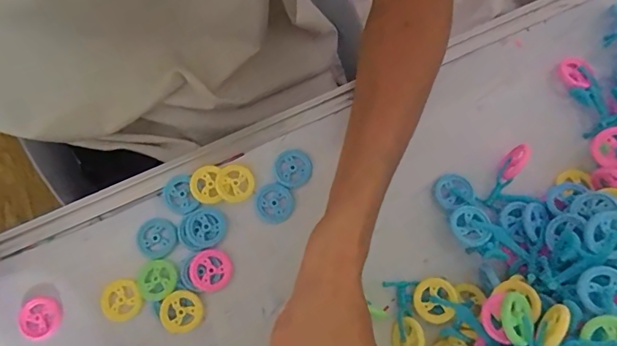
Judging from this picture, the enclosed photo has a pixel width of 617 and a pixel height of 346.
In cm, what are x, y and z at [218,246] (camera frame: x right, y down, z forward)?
(-6.7, 5.5, 32.3)

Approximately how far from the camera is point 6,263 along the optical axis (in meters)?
0.324

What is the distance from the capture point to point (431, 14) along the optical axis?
309mm

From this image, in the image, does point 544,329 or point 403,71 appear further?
point 403,71

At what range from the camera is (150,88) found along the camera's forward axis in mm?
382

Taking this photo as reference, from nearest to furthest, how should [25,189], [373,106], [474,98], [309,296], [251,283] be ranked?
[309,296] → [373,106] → [251,283] → [474,98] → [25,189]

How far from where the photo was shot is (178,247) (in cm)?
32.9

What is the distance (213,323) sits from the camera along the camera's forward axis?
315mm

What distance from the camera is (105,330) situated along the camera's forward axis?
1.030ft

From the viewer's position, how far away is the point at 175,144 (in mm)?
408

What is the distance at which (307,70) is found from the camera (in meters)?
0.499

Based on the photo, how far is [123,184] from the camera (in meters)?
0.388

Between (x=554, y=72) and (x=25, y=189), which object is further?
(x=25, y=189)

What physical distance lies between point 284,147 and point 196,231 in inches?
3.66

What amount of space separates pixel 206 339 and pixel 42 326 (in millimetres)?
120

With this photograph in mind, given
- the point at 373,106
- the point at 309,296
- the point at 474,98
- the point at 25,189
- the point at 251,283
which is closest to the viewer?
the point at 309,296

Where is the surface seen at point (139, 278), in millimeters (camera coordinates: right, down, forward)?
(-125, 78, 320)

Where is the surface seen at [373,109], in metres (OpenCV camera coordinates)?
(0.043, -0.041, 0.282)

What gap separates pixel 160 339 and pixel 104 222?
0.322 feet

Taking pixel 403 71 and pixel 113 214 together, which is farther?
pixel 113 214

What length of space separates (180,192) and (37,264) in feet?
0.391

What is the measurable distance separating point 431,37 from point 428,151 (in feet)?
0.408

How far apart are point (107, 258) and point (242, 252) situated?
4.00 inches
